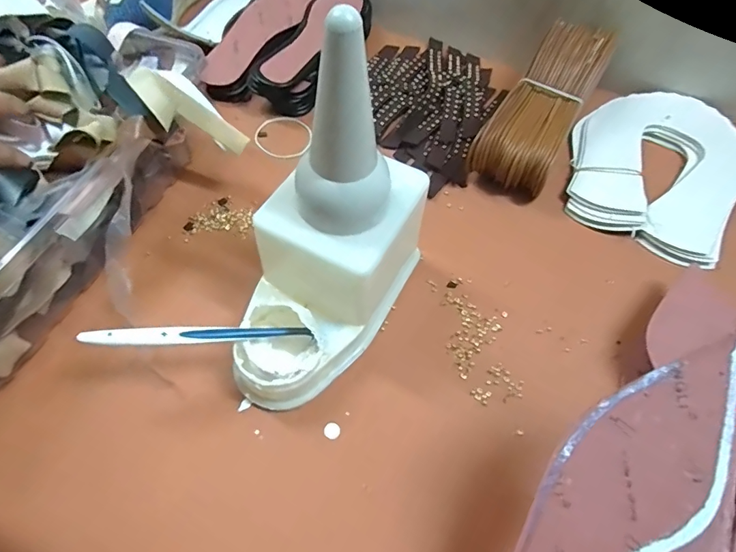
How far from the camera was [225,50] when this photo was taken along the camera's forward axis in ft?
1.846

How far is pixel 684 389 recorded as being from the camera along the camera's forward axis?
25.6cm

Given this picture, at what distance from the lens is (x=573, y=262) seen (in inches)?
17.76

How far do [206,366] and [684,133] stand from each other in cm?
57.5

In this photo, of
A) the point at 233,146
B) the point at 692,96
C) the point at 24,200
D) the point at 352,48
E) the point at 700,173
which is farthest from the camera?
the point at 692,96

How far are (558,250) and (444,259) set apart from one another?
0.119 m

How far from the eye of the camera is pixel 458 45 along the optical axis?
2.042 feet

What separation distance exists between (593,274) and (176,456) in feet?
1.340

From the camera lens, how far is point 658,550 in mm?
239

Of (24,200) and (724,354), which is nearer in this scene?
(724,354)

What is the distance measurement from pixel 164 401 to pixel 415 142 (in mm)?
367

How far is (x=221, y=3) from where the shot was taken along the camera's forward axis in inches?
24.57

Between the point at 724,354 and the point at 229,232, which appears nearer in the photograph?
the point at 724,354

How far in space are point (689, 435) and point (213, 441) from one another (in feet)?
1.087

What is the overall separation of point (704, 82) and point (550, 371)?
17.24 inches

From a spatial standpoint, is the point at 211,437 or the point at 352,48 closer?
the point at 352,48

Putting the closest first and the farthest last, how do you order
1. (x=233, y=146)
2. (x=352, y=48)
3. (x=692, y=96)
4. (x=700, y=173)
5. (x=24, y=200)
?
(x=352, y=48), (x=24, y=200), (x=233, y=146), (x=700, y=173), (x=692, y=96)

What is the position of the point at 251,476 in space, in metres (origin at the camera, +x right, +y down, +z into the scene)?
(-0.095, 0.163, 0.372)

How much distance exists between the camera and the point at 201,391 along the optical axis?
1.233ft

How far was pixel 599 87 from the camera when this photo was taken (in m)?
0.590

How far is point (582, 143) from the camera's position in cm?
52.9

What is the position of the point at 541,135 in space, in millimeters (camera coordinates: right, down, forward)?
(179, -145, 468)

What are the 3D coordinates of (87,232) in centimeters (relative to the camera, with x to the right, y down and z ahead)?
(-23.8, -3.7, 38.8)
